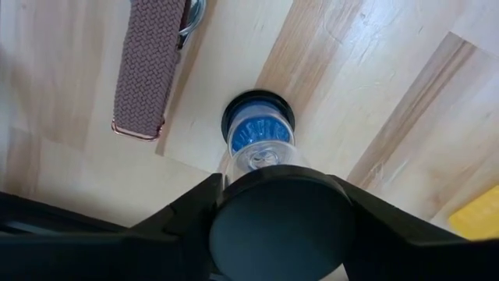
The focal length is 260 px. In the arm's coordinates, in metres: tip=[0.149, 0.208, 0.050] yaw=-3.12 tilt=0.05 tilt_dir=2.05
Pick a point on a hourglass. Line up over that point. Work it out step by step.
Hourglass: at (261, 148)
Spot straight below the gripper: (274, 184)
Error right in the image ~ -0.006 m
Error up in the image ~ 0.015 m
Image right, in the arm's axes = (cos(yaw), sin(yaw)) = (cos(-3.12), sin(-3.12)) = (-1.000, -0.022)
Image up, in the arm's axes = (-sin(yaw), cos(yaw)) = (0.022, -1.000)
Move = error right * image right + error up * image up = -0.006 * (-1.000, -0.022) + 0.015 * (0.022, -1.000) = (0.006, -0.015) m
Goal = tip + move = (0.149, 0.208) + (0.006, -0.015) = (0.155, 0.193) m
Length of the move = sqrt(0.006**2 + (-0.015)**2) = 0.016 m
Lined up before the move (within 0.02 m)? 0.016 < 0.02, so yes
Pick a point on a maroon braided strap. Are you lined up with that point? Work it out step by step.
Maroon braided strap: at (148, 66)
Spot straight below the gripper: (274, 184)
Error right in the image ~ -0.060 m
Error up in the image ~ 0.044 m
Image right, in the arm's axes = (cos(yaw), sin(yaw)) = (cos(-3.12), sin(-3.12)) = (-1.000, -0.022)
Image up, in the arm's axes = (-sin(yaw), cos(yaw)) = (0.022, -1.000)
Move = error right * image right + error up * image up = -0.060 * (-1.000, -0.022) + 0.044 * (0.022, -1.000) = (0.061, -0.043) m
Goal = tip + move = (0.149, 0.208) + (0.061, -0.043) = (0.210, 0.165) m
Length of the move = sqrt(0.061**2 + (-0.043)**2) = 0.075 m
Lined up (within 0.02 m)? 0.075 >= 0.02, so no
